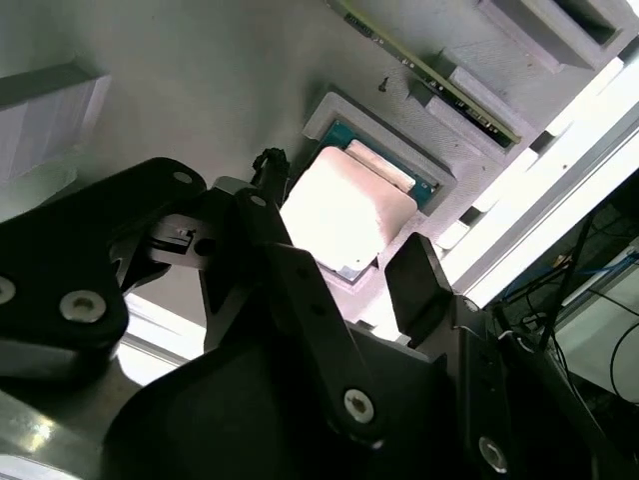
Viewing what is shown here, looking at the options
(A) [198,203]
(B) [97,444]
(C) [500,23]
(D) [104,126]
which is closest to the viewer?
(B) [97,444]

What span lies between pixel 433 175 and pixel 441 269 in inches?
1.35

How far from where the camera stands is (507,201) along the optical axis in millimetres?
168

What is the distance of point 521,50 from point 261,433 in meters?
0.14

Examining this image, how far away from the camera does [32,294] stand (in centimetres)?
6.1

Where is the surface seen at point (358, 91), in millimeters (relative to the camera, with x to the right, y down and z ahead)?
(15, -52, 141)

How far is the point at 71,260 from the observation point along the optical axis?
2.74 inches

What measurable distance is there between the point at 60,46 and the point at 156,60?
0.111 ft

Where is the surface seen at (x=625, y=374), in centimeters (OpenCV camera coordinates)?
(97.5, 43.6, 124.0)

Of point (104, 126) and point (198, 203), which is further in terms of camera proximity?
point (104, 126)

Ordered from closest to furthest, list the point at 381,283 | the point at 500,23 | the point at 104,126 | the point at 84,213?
the point at 84,213 < the point at 500,23 < the point at 104,126 < the point at 381,283

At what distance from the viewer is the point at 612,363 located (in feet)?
3.98

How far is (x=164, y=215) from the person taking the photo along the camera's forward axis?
9.6cm

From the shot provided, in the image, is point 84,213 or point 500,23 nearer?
point 84,213

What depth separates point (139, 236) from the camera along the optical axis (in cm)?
9.1

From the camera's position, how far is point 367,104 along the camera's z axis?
14.3 cm

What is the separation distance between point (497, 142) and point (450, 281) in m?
0.08

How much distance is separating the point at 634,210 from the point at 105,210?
1.27 metres

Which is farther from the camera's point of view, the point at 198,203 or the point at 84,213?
the point at 198,203

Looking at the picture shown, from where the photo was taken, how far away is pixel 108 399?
2.42 inches

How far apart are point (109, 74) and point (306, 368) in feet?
0.43

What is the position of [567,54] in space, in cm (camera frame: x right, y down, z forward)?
(7.5, -5.4, 11.7)

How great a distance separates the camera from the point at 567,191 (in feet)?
0.54
